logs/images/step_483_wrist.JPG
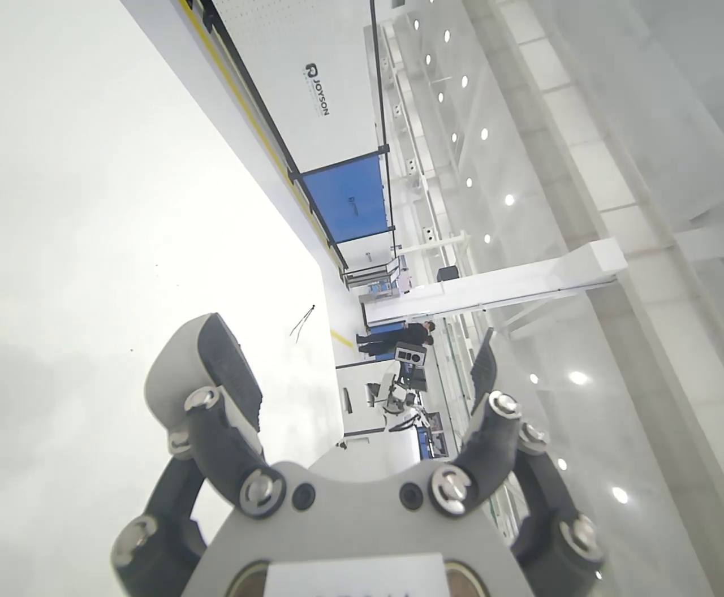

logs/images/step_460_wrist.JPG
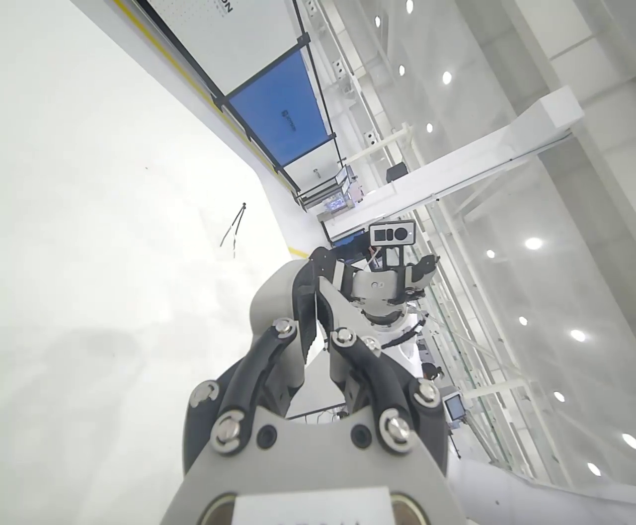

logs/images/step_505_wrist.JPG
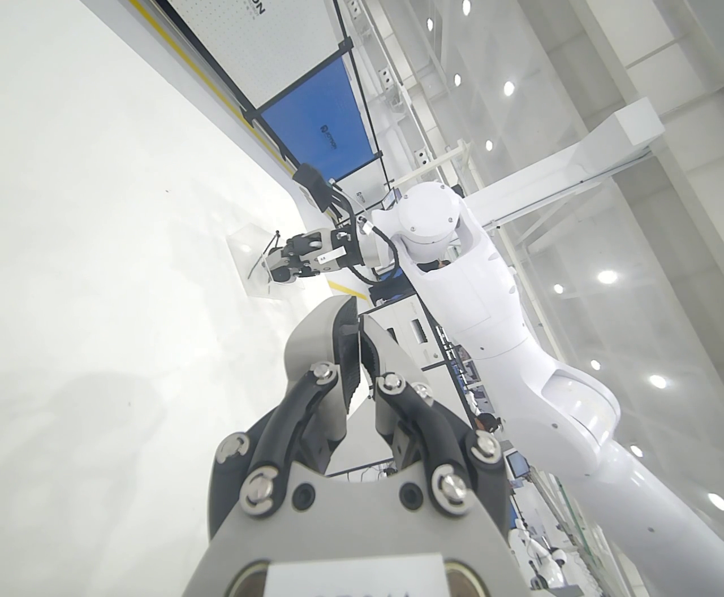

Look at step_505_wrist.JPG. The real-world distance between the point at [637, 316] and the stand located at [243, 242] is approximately 14.1 feet.
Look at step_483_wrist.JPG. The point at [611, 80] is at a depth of 8.8 feet.
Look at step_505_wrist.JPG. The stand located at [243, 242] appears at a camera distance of 1.3 feet.
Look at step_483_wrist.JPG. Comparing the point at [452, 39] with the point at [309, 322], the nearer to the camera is the point at [309, 322].
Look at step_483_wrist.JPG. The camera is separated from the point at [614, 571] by 9.6 feet.
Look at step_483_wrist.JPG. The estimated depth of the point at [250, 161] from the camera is 5.4 feet.
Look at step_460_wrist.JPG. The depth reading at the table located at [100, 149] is 0.8 feet.
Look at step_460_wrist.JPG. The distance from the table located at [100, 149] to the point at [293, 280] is 0.9 feet.
